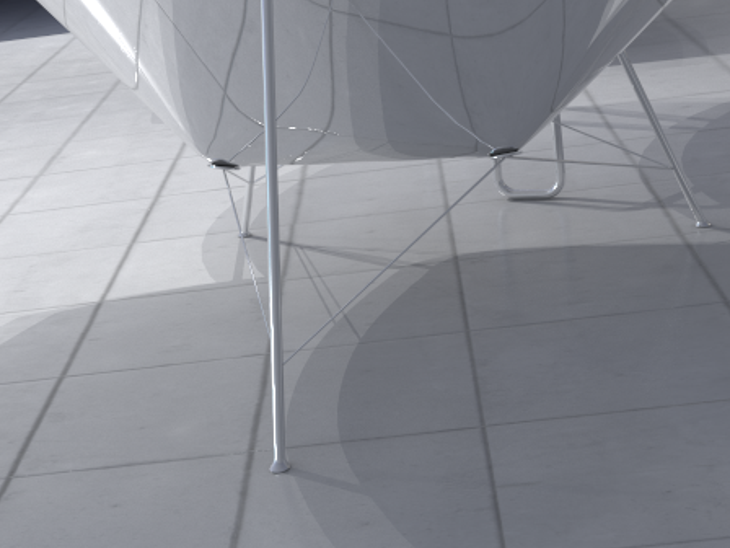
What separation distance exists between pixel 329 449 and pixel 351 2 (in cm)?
43

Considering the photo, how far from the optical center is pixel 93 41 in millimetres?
1602

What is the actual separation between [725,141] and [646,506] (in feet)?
3.78

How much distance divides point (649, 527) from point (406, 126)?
0.52 meters

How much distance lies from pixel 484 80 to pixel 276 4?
9.0 inches

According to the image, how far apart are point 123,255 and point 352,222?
0.34 meters

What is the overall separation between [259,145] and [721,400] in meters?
0.56

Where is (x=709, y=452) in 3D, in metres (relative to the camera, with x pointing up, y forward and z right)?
(-0.16, 1.31, 0.31)

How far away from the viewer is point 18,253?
2.18 metres

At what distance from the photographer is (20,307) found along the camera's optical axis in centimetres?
194

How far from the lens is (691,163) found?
7.13 feet

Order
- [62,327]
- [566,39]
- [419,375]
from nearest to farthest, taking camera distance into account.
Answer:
1. [566,39]
2. [419,375]
3. [62,327]

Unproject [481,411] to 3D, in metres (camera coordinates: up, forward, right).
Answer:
(-0.14, 1.45, 0.12)

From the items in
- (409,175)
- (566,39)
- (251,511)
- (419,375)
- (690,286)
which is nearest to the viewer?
(251,511)

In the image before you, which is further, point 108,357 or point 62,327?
point 62,327

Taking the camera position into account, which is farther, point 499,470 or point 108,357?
point 108,357

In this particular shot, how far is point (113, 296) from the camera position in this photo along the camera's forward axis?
6.34ft

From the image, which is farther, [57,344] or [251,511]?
[57,344]

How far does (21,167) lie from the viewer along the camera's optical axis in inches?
107

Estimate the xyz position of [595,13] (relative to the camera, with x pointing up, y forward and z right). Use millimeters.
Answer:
(260, 1438, 231)

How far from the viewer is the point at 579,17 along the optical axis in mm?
1433

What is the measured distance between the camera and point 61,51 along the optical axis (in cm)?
401

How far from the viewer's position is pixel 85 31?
5.23ft
